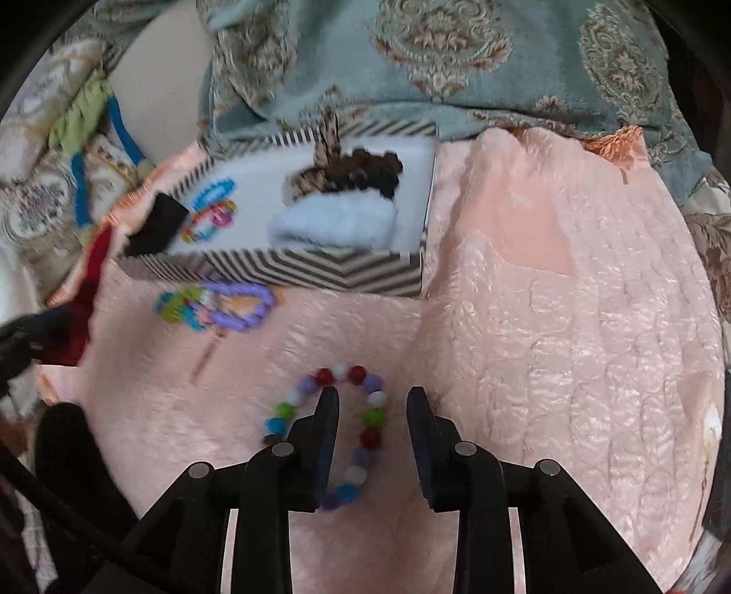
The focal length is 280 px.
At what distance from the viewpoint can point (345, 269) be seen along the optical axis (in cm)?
15.7

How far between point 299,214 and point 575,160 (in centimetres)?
30.5

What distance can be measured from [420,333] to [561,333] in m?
0.087

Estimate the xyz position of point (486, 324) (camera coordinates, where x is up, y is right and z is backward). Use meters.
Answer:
(0.000, 0.065, -0.146)

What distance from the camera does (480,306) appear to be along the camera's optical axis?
148 mm

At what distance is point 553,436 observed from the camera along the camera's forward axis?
11.0 centimetres

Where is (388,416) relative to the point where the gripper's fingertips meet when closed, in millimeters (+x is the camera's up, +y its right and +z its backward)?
(-6, 8, 3)

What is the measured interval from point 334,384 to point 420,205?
0.157 metres

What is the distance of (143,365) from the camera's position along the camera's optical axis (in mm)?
174

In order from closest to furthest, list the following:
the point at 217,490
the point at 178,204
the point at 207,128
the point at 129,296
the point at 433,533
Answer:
the point at 217,490
the point at 433,533
the point at 129,296
the point at 178,204
the point at 207,128

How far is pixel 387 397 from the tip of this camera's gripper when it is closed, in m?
0.009

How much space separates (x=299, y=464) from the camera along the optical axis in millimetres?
70

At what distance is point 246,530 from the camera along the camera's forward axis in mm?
44

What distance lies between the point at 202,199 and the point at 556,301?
400mm

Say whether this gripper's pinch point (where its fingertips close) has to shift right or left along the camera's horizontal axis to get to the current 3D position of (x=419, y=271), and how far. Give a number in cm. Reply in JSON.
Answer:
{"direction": "right", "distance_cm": 2.6}

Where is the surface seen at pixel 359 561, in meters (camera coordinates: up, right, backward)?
(-0.107, -0.004, -0.094)

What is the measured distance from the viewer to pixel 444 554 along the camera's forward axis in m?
0.090

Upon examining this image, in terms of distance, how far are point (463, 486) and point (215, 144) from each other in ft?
1.925

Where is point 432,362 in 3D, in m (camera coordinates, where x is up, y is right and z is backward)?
(-0.017, 0.030, -0.128)

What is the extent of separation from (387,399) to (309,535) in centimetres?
7.9

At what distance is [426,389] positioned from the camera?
0.122 meters

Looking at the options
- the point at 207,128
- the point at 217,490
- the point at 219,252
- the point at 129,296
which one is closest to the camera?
the point at 217,490

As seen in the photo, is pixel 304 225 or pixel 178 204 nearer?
pixel 304 225

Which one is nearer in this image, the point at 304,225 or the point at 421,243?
the point at 421,243

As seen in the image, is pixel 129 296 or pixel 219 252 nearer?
pixel 219 252

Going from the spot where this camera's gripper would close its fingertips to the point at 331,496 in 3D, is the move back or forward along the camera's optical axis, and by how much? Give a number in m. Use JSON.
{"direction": "back", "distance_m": 0.020}

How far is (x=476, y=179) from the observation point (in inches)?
8.01
